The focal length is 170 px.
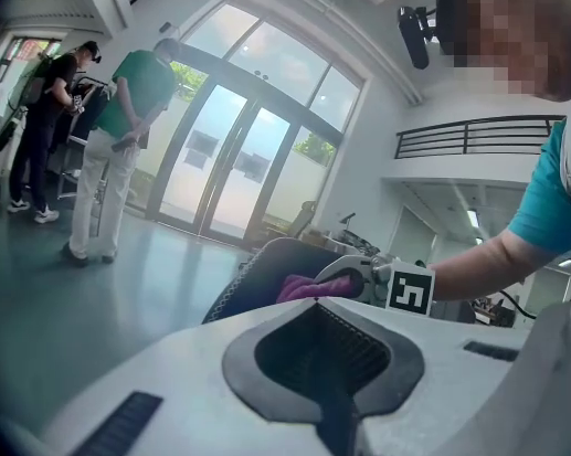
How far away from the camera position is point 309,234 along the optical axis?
263.8cm

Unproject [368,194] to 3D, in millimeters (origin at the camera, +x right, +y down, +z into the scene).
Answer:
(1775, -711, 3247)

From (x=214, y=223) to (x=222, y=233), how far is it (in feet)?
0.680

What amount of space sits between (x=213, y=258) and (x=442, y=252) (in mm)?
7466

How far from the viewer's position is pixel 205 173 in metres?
2.469

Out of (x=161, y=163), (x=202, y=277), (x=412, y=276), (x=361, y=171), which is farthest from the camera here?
(x=361, y=171)

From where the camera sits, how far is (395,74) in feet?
7.946

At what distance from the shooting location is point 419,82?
244.6 centimetres

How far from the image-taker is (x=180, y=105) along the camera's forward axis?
2069 millimetres

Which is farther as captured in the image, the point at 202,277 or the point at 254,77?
the point at 254,77

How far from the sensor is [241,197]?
272.6 centimetres

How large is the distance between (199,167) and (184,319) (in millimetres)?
2181

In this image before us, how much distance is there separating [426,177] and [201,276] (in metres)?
3.694

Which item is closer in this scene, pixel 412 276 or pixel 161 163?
pixel 412 276

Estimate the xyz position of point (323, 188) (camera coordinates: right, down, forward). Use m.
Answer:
(0.727, -0.783, 3.136)

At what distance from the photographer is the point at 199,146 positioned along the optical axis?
2.333m

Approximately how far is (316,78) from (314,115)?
86.6 centimetres

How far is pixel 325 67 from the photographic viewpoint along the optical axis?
2557 mm

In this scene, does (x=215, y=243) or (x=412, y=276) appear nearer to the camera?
(x=412, y=276)

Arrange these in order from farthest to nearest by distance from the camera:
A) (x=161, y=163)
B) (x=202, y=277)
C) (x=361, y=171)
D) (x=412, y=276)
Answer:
1. (x=361, y=171)
2. (x=161, y=163)
3. (x=202, y=277)
4. (x=412, y=276)

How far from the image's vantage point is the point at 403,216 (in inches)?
153.79

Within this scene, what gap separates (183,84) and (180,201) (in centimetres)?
189.9

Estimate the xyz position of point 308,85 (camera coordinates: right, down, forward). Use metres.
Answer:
(0.355, -2.780, 2.582)
